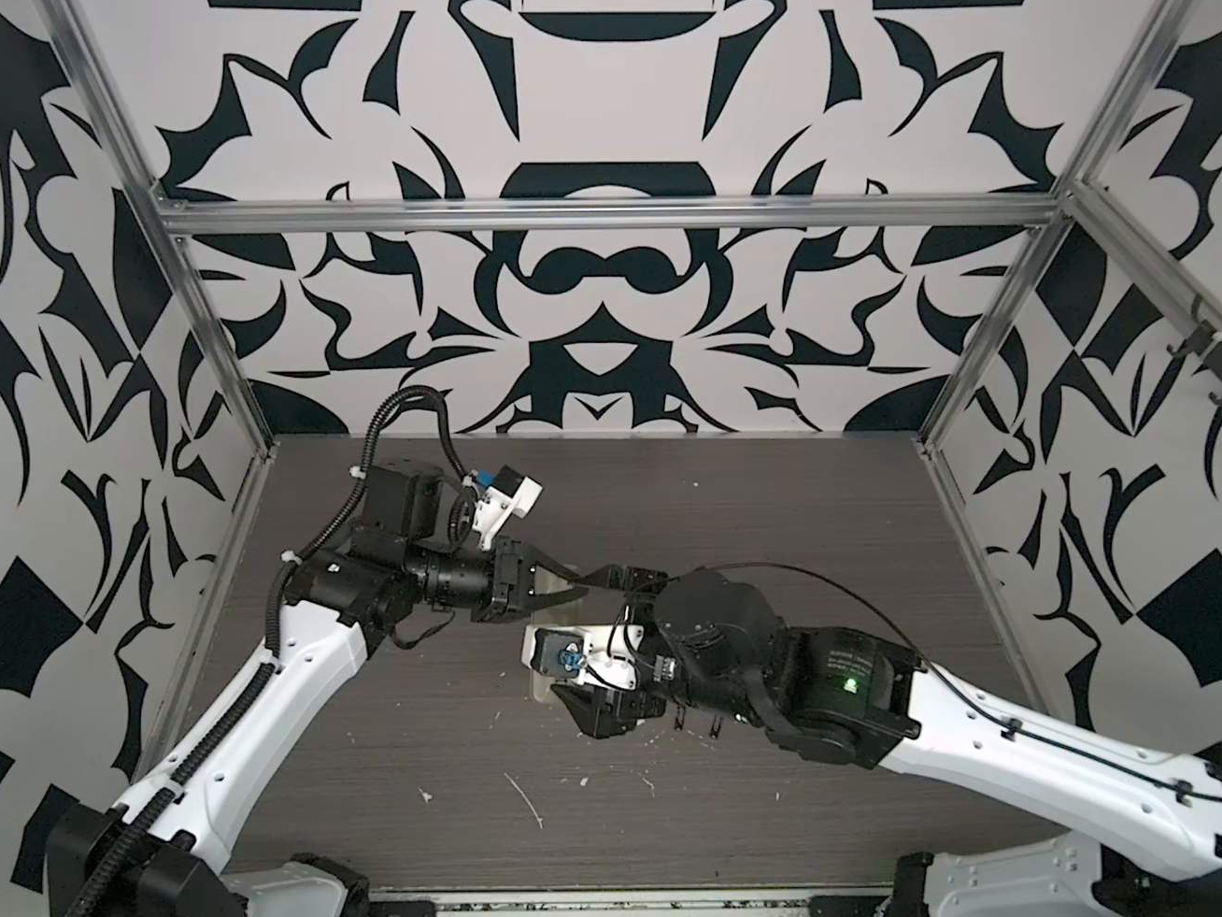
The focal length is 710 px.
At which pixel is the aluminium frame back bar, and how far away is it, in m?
(182, 217), 0.943 m
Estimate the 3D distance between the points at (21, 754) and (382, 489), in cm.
49.4
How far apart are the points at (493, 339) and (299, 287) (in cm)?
29.6
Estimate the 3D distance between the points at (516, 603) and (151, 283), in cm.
75.7
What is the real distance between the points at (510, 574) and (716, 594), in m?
0.22
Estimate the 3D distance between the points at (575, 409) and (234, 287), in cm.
55.9
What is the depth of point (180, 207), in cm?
93.4
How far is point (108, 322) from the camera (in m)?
0.88
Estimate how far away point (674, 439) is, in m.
1.26
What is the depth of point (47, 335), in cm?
76.8
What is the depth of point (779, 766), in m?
0.87
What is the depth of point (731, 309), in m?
1.09
